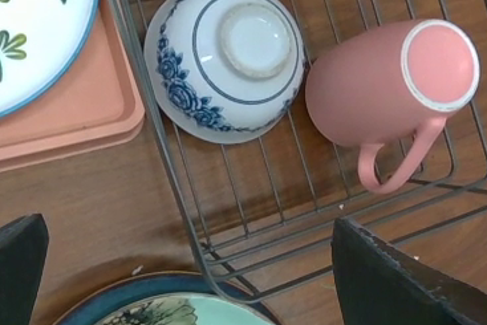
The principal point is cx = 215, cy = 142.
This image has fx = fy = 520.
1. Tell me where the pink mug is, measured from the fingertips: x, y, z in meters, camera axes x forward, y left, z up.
(0.163, -0.114, 0.059)
